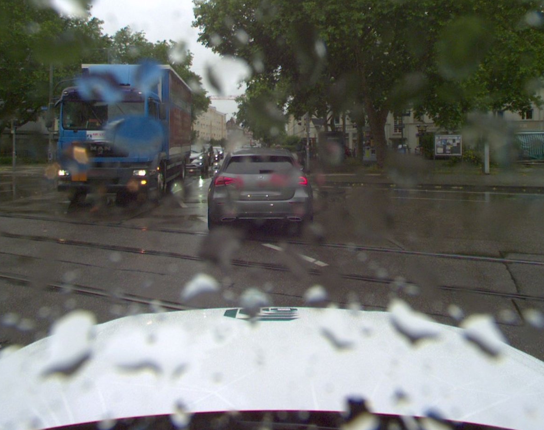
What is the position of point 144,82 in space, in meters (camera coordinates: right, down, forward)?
(-3.51, -3.55, 11.72)

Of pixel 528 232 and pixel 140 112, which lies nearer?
pixel 528 232

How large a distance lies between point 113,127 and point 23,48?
33.1 metres

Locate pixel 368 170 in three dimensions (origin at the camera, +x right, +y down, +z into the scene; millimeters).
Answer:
(5670, -2645, 26787)

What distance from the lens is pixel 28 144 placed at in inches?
2489

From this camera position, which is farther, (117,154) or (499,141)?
(499,141)

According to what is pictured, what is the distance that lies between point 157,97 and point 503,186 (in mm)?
13157

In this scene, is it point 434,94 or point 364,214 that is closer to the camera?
point 364,214

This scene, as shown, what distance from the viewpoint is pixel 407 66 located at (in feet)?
113

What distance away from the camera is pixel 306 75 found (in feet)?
131

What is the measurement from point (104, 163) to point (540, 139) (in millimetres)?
39218

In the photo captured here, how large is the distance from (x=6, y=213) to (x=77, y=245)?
1692 millimetres

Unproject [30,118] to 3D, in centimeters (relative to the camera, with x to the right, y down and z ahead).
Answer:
(-3109, -1209, 5534)

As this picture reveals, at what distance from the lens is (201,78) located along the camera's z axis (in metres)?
63.8

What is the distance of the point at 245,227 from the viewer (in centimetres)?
706

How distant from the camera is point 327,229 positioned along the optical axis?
7.13 metres

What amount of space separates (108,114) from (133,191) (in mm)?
3130

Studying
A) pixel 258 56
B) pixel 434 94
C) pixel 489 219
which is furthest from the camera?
pixel 434 94

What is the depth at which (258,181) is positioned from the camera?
710 centimetres

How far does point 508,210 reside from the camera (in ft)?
35.3

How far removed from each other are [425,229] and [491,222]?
5.24 ft

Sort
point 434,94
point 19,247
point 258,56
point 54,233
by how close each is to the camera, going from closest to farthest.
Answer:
point 19,247, point 54,233, point 258,56, point 434,94

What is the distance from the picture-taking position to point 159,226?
8.26 metres
